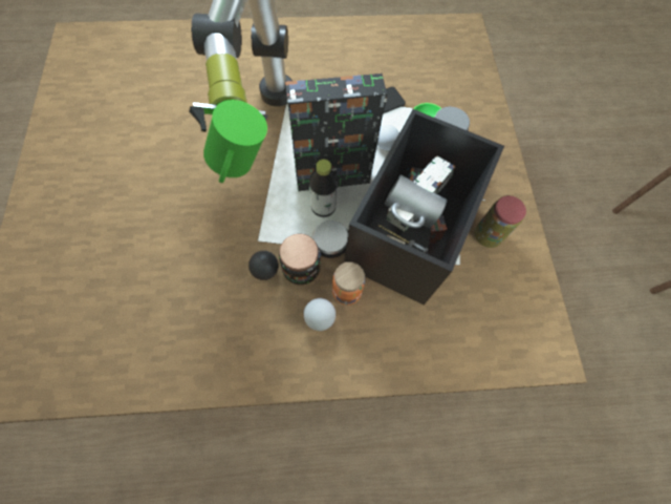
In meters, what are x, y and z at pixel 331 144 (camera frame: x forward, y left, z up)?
(0.872, 0.008, 0.226)

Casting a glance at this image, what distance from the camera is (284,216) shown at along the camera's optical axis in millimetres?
999

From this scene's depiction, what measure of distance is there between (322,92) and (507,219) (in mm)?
454

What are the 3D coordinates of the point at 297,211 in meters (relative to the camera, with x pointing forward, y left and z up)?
(1.005, 0.093, 0.098)

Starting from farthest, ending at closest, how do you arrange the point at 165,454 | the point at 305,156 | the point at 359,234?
the point at 165,454, the point at 305,156, the point at 359,234

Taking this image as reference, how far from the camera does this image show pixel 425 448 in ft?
4.847

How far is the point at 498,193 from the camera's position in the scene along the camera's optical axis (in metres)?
1.041

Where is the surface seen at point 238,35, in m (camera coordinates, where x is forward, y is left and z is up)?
(0.804, 0.188, 0.420)

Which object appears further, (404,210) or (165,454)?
(165,454)

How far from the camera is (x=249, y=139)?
0.675 meters

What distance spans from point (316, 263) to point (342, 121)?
28.9 centimetres

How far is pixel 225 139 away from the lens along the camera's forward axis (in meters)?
0.658

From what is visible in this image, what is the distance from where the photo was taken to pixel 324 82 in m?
0.765

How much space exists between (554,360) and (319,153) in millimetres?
670

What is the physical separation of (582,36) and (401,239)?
2.227 m

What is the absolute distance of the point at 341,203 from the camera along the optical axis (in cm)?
101.8

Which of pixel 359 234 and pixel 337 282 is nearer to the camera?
pixel 359 234

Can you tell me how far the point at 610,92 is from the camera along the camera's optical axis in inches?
84.47

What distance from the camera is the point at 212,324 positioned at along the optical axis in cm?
89.5

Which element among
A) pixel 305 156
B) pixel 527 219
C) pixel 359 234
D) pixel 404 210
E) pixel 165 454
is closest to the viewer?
pixel 359 234

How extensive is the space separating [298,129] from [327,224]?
232 mm

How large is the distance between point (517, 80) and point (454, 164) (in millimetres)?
1574
